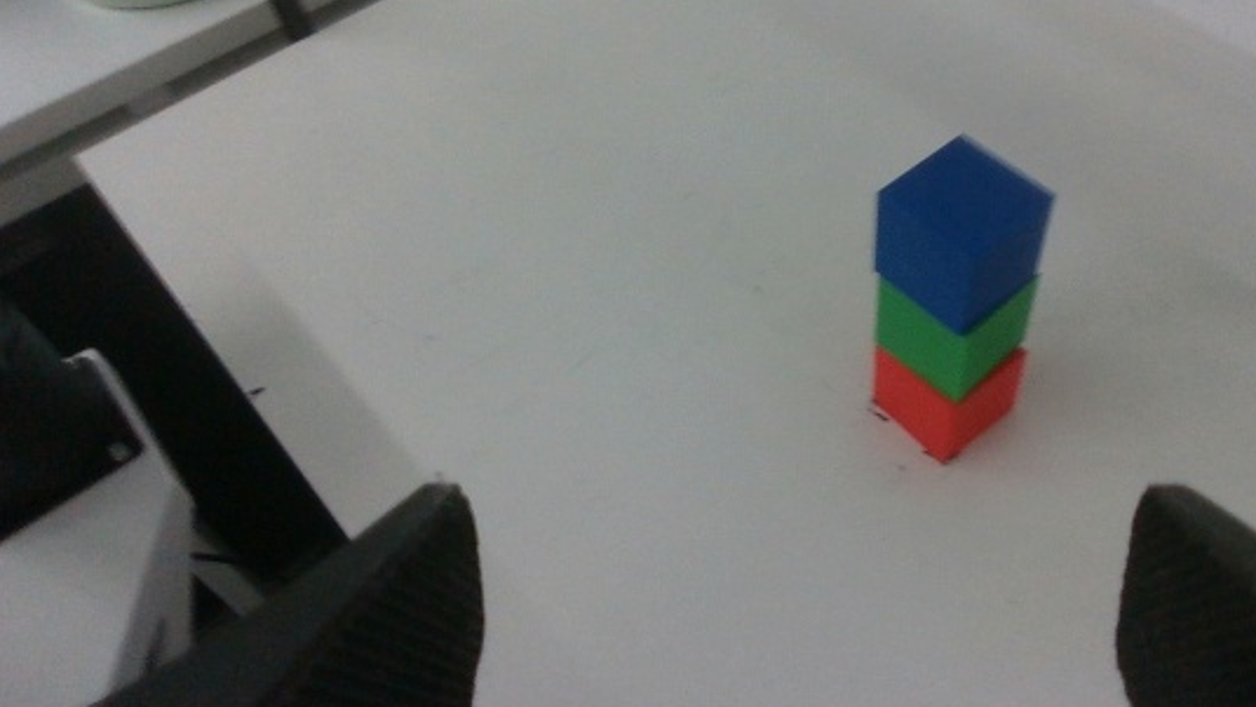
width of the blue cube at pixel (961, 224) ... 7.0 cm
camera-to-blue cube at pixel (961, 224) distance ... 40.3 cm
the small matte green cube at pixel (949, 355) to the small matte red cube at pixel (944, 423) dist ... 5.2 cm
